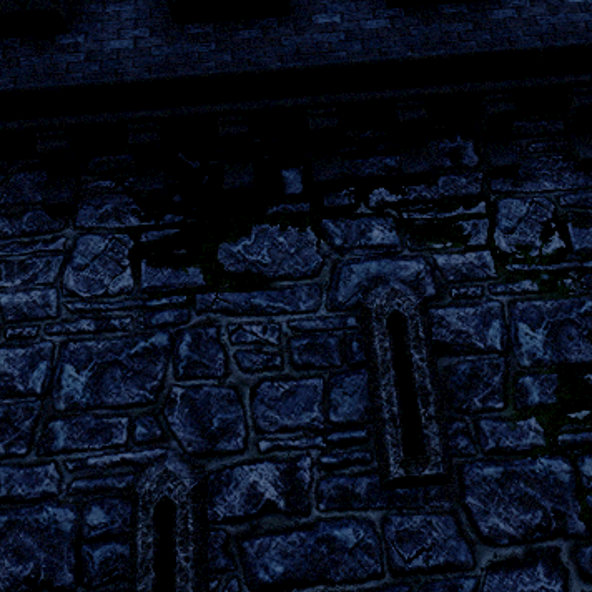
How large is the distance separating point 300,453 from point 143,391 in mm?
1706

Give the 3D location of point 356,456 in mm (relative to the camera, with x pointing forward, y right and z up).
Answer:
(4904, 586, -1555)

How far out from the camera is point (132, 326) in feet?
19.0

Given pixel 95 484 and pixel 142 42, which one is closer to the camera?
pixel 95 484

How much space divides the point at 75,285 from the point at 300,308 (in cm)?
244

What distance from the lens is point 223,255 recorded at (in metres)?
6.07

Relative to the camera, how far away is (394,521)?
459cm

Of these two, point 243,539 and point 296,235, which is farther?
point 296,235

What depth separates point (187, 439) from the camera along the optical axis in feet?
16.9

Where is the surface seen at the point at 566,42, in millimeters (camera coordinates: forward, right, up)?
(6243, 3081, 2814)

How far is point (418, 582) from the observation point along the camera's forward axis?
14.2 ft

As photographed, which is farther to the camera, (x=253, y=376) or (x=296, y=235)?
(x=296, y=235)

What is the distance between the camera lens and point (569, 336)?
5219 millimetres

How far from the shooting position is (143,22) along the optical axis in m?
7.03

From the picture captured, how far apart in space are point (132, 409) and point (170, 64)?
3951 millimetres

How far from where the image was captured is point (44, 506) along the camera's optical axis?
502cm

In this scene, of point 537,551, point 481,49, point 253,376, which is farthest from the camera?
point 481,49

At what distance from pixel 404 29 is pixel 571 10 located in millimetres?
1976

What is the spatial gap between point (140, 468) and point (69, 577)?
1.12 m

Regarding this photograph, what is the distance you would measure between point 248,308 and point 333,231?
1.28 m

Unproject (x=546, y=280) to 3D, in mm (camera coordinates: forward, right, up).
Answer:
(5534, 2683, 151)

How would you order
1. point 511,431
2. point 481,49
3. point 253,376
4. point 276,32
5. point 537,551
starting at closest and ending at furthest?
point 537,551
point 511,431
point 253,376
point 481,49
point 276,32

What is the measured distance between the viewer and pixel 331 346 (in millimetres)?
5444
